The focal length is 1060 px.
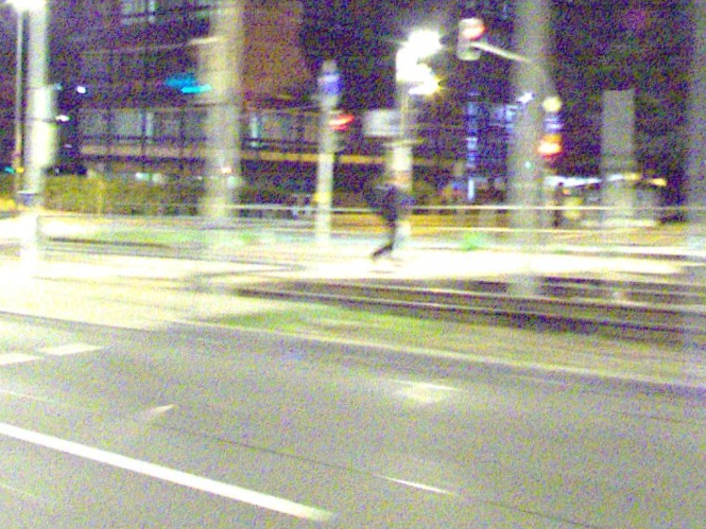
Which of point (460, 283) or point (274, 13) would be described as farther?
point (274, 13)

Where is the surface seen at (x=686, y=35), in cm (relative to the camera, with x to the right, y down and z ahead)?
(1240, -829, 3881)

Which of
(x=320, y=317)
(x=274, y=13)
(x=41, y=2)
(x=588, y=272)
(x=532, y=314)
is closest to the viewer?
(x=320, y=317)

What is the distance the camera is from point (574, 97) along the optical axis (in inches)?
1508

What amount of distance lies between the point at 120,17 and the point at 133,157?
9074 mm

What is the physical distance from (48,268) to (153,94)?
49910 millimetres

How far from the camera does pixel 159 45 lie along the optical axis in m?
65.7

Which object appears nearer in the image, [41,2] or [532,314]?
[532,314]

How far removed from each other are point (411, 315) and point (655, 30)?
28.7 metres

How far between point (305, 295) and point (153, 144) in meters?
55.2

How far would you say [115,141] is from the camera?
222ft

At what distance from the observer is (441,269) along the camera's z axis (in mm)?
18209

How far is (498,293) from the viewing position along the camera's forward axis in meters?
15.6

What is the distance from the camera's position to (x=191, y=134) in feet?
211

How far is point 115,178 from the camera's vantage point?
234 feet

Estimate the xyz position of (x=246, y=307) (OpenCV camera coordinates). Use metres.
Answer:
(-1.16, 0.45, 11.63)

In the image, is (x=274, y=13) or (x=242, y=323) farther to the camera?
(x=274, y=13)

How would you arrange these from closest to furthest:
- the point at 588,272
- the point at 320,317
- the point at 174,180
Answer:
the point at 320,317
the point at 588,272
the point at 174,180

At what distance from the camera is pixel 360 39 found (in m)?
69.2

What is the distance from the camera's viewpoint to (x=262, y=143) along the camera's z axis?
61.7m

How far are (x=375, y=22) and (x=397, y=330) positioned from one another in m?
61.0

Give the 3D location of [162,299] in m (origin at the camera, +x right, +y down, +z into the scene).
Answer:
(-2.24, 0.39, 12.57)

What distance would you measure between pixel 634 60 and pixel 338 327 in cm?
3006
